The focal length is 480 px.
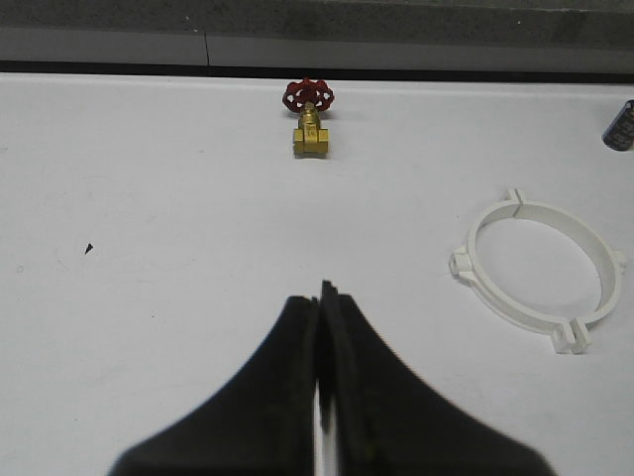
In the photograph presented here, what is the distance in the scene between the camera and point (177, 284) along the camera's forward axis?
0.39m

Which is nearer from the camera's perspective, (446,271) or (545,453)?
(545,453)

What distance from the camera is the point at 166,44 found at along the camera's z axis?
0.52 meters

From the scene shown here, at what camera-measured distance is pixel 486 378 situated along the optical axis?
0.35 m

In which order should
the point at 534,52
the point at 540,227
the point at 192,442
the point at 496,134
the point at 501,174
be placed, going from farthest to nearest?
the point at 534,52, the point at 496,134, the point at 501,174, the point at 540,227, the point at 192,442

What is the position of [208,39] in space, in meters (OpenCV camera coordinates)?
(-0.116, -0.187, 0.518)

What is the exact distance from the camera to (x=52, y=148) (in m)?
0.46

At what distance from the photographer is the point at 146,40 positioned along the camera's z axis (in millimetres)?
517

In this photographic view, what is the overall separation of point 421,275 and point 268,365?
33.4 cm

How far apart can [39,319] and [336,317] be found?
1.087ft

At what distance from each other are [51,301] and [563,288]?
1.335ft

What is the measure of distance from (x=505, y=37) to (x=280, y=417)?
1.771 feet

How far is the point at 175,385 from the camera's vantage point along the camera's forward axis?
338 mm

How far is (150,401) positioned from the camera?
0.33 m

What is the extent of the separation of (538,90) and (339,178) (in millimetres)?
280

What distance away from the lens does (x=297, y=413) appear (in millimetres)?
70

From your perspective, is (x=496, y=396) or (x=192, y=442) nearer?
(x=192, y=442)

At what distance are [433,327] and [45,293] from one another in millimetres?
299

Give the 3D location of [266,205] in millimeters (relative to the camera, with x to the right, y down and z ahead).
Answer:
(-46, -9, 440)

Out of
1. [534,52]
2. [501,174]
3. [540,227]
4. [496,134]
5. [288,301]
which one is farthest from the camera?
[534,52]

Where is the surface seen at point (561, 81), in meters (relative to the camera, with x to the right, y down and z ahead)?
(0.292, -0.161, 0.587)

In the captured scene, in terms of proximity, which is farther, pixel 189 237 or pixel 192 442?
pixel 189 237

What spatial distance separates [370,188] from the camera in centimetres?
46.1
